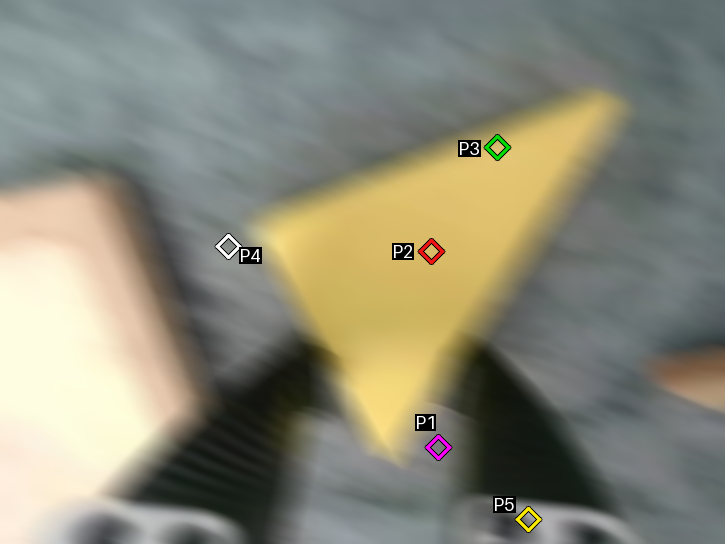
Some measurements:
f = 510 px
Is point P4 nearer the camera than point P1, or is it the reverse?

point P4

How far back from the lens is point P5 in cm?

7.2 cm

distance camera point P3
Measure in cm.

9.4 cm

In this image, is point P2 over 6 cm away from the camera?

yes

